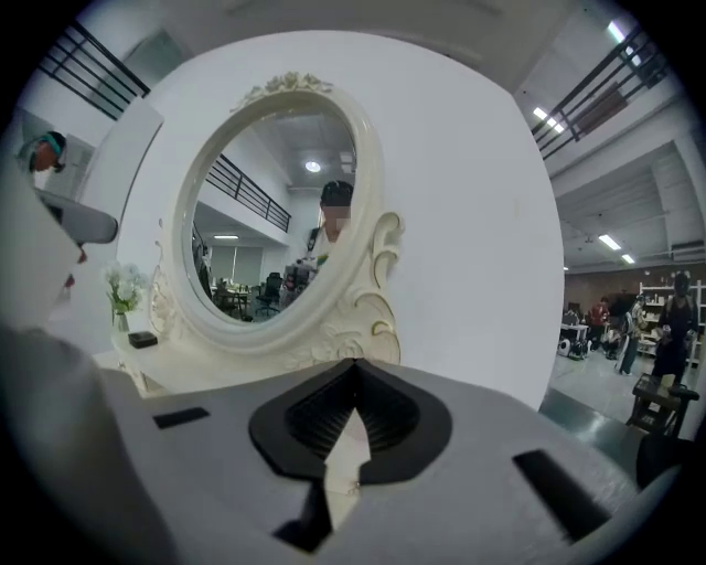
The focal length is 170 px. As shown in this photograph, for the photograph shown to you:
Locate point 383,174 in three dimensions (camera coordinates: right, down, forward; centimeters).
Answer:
(5.0, -18.4, 26.3)

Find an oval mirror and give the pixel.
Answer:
(271, 210)

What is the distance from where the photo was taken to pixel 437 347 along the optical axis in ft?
0.897

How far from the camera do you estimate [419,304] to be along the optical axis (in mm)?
275

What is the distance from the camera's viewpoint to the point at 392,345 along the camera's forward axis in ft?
0.830

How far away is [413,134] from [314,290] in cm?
39.5

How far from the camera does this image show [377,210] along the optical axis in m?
0.259

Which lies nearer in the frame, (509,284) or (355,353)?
(355,353)

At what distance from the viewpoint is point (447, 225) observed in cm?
28.4

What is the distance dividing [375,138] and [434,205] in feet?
0.565

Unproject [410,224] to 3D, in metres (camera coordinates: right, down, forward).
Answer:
(0.099, -0.097, 0.278)

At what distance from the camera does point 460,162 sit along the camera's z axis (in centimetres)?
29.3

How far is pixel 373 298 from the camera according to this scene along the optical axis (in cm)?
26.1

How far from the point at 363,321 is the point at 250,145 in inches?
20.67

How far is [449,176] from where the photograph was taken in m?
0.289

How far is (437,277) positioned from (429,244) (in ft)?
0.200
